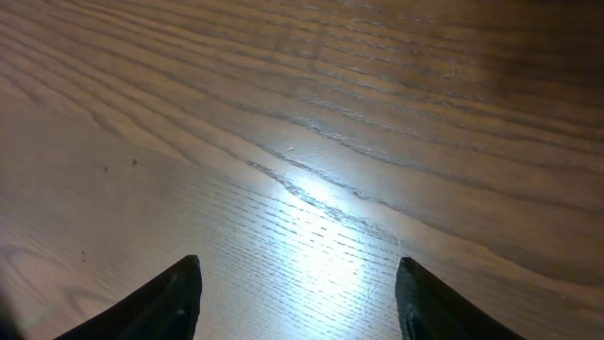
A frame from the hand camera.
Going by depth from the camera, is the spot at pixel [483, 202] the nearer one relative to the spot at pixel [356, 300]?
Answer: Yes.
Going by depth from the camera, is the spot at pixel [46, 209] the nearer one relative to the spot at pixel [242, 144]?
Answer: No.
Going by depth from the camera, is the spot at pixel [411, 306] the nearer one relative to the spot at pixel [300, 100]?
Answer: Yes.
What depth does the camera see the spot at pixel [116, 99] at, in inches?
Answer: 9.3 inches.
